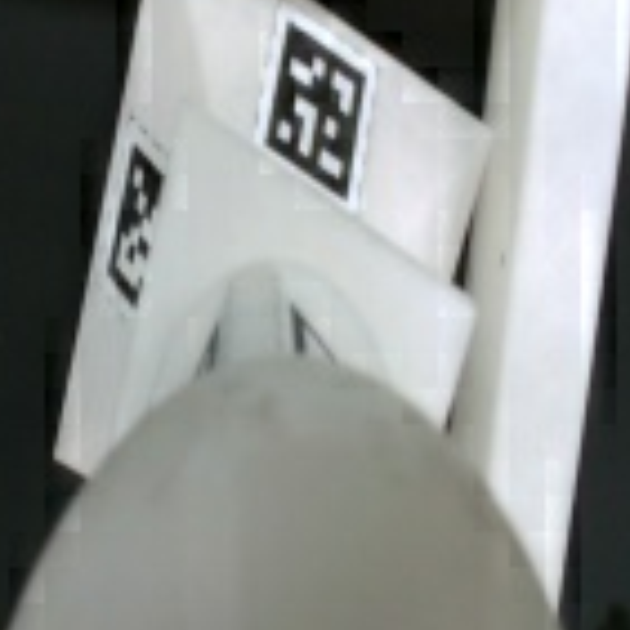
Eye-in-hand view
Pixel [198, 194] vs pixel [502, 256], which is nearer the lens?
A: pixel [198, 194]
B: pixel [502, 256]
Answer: A
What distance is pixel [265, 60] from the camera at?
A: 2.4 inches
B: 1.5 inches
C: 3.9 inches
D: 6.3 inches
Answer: D
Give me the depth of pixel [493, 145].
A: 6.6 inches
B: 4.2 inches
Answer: A
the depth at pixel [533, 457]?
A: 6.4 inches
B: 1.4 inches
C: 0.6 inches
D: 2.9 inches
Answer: A
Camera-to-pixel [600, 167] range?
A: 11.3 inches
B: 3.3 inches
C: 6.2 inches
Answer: C
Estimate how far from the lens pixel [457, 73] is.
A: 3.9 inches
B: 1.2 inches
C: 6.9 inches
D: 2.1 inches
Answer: C
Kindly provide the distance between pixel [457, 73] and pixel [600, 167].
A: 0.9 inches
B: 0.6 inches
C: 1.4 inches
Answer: C
